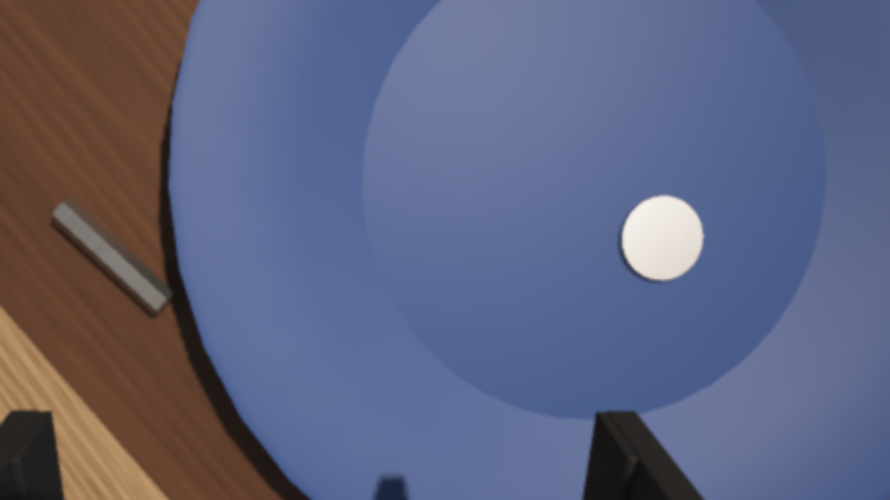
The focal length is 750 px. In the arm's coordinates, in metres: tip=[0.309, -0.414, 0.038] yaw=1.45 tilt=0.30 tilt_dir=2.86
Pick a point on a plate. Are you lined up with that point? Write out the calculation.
Plate: at (507, 140)
Spot straight below the gripper: (308, 370)
Gap right in the image: about 0.058 m
Gap up in the image: about 0.067 m
Image right, in the arm's axes = (cos(yaw), sin(yaw)) = (cos(1.45), sin(1.45)) = (0.121, 0.993)
Image up, in the arm's axes = (-sin(yaw), cos(yaw)) = (-0.993, 0.121)
Move = gap right * image right + gap up * image up = 0.058 * (0.121, 0.993) + 0.067 * (-0.993, 0.121) = (-0.060, 0.066) m
Target = tip + move = (0.309, -0.414) + (-0.060, 0.066) = (0.249, -0.348) m
Distance to move = sqrt((-0.060)^2 + 0.066^2) = 0.089 m
Lined up (within 0.02 m)? 0.089 >= 0.02, so no
